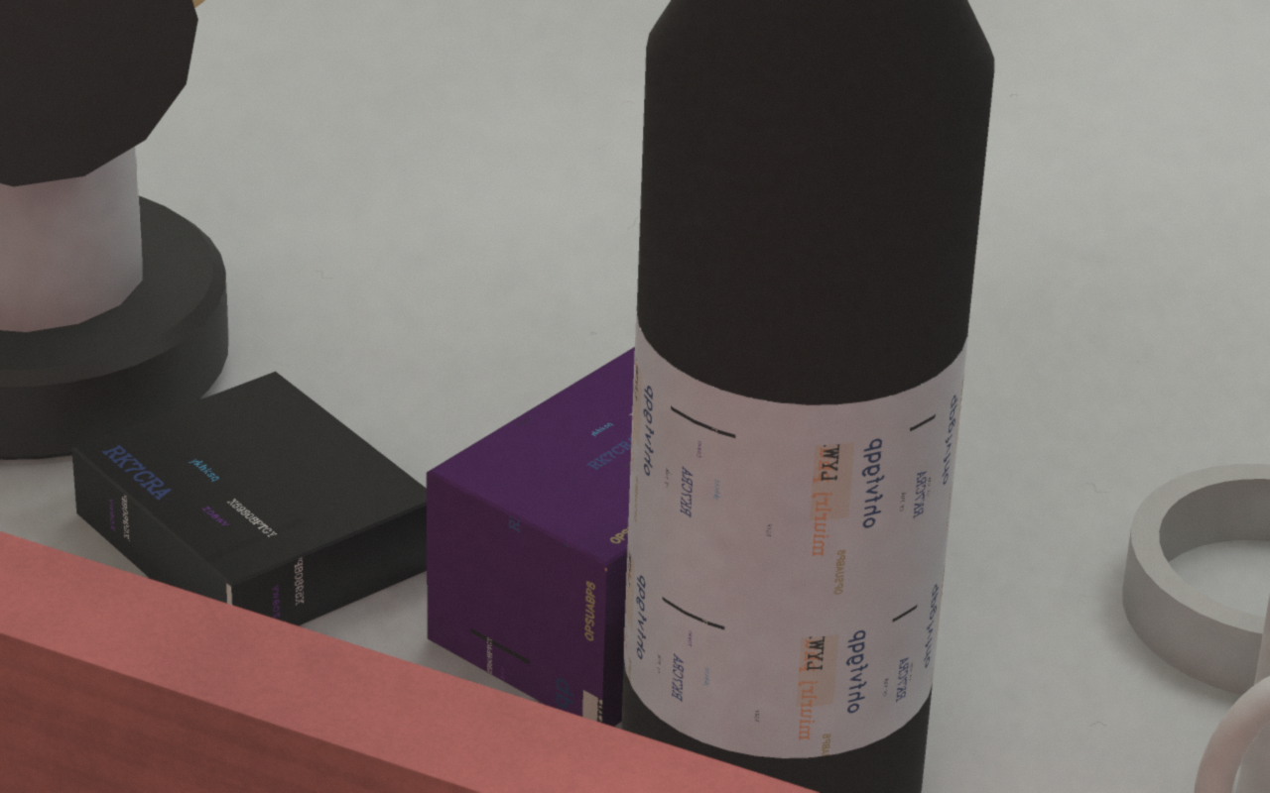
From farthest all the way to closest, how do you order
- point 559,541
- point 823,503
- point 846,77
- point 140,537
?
point 140,537 → point 559,541 → point 823,503 → point 846,77

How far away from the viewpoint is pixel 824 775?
892 mm

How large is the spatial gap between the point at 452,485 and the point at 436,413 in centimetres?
14.8

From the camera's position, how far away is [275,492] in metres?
1.01

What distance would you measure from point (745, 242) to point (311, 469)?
0.854 feet

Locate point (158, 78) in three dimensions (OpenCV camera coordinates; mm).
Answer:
(-149, -100, 1017)

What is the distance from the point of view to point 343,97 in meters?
1.29

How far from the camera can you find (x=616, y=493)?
3.119 ft

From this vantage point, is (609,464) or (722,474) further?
(609,464)

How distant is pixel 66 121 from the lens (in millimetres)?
1014

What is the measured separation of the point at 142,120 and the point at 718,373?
0.905ft

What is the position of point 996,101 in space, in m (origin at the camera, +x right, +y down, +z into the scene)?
(0.145, -0.118, 1.303)

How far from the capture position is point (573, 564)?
3.053ft

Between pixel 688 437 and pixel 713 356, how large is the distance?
2.9cm

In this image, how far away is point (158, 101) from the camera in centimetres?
102.2

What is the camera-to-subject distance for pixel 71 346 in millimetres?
1062

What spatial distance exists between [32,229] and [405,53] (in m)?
0.30

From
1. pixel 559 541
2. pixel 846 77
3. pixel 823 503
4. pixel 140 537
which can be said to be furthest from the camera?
pixel 140 537

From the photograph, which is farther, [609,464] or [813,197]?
[609,464]

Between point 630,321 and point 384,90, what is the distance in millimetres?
197

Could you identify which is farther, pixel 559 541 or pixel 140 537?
pixel 140 537

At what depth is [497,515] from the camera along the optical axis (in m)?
0.94

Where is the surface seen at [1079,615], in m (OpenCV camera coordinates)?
(0.138, 0.068, 1.013)
